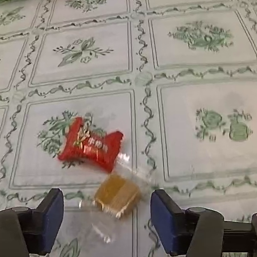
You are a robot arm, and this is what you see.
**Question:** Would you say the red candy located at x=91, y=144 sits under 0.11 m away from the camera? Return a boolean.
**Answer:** false

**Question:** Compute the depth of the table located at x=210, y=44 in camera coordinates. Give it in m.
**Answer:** 0.240

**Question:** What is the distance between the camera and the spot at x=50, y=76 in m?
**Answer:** 0.245

